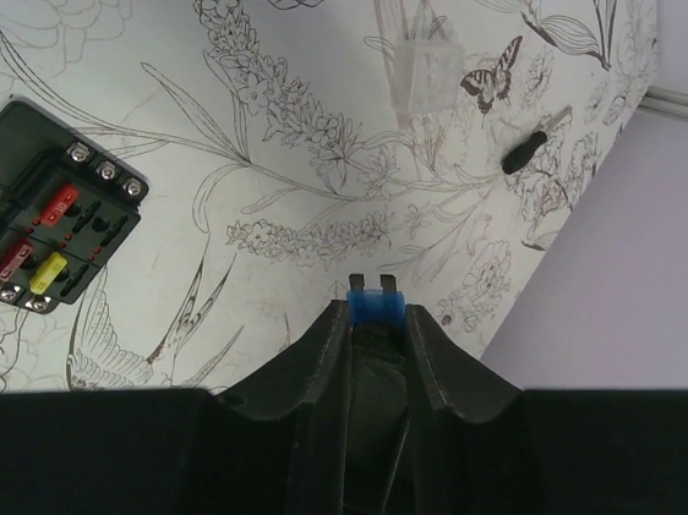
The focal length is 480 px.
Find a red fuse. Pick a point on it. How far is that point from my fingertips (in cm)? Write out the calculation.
Where the fingertips would meet: pixel (363, 312), depth ≈ 15.0 cm
Red fuse: pixel (66, 197), depth ≈ 20.8 cm
Forward = object depth - fingertip depth = 20.8 - 15.0 = 5.8 cm
Right of the fingertips ≈ -13.3 cm
Down from the fingertips ≈ -4.3 cm
Distance = √(forward² + right² + down²) = √(5.8² + (-13.3)² + (-4.3)²) = 15.1 cm
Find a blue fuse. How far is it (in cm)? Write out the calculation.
Pixel: (381, 305)
Opposite edges: (349, 302), (404, 302)
Size in pixels = 404 - 349 = 55 px
Physical size ≈ 1.7 cm
Depth = focal length × physical size / size in pixels = 480 × 1.7 / 55 = 14.8 cm
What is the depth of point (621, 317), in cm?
68.9
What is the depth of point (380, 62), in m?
0.339
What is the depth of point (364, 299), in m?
0.149
